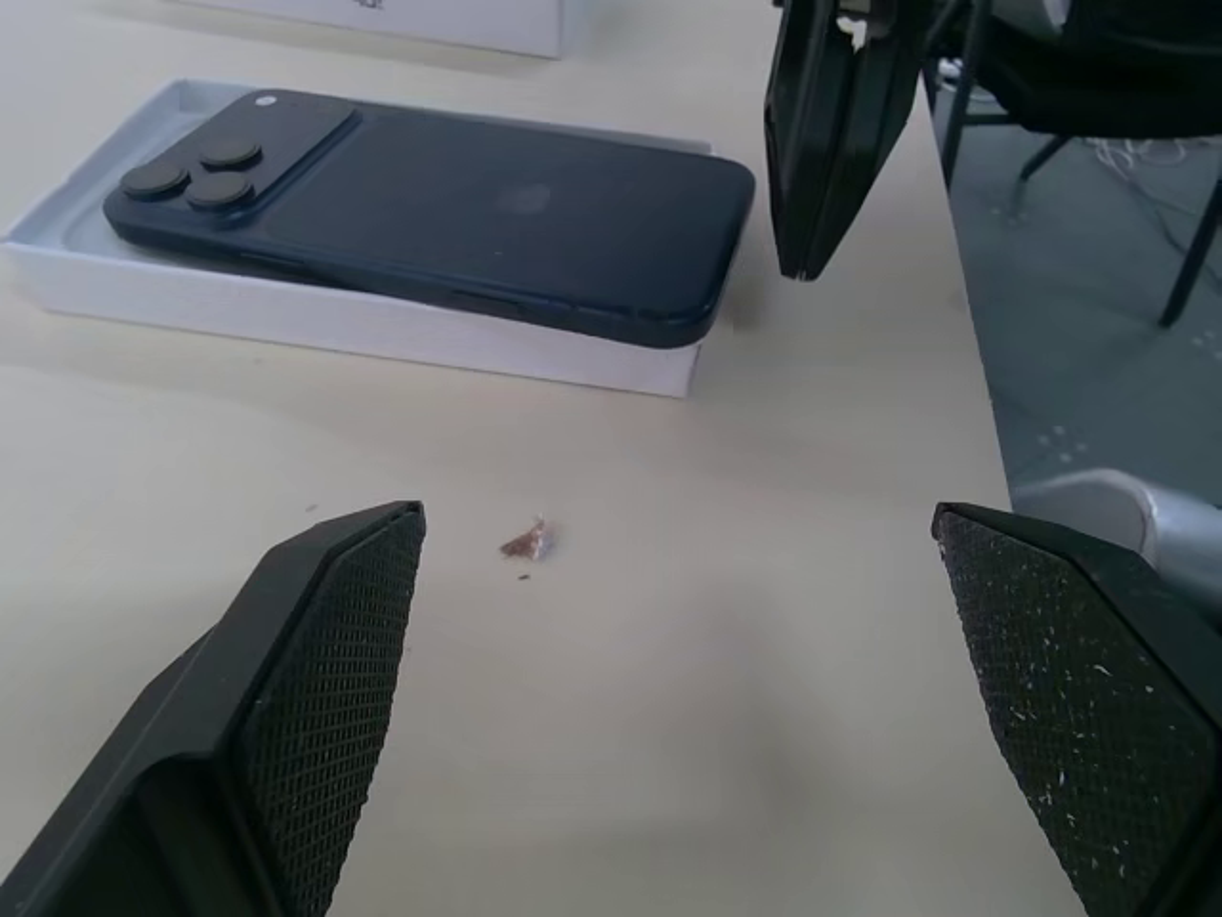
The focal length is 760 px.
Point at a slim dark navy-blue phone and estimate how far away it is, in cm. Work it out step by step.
Position in the image: (319, 176)
Edge pixels: (160, 152), (730, 261)
Span in pixels = √((730 - 160)² + (261 - 152)²) = 580 px
Physical span ≈ 15.6 cm
Depth = focal length × physical span / span in pixels = 760 × 15.6 / 580 = 20.4 cm
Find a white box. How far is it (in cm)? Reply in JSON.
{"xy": [79, 268], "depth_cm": 18.5}
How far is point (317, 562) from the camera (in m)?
0.073
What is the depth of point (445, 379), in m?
0.193
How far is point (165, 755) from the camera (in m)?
0.054
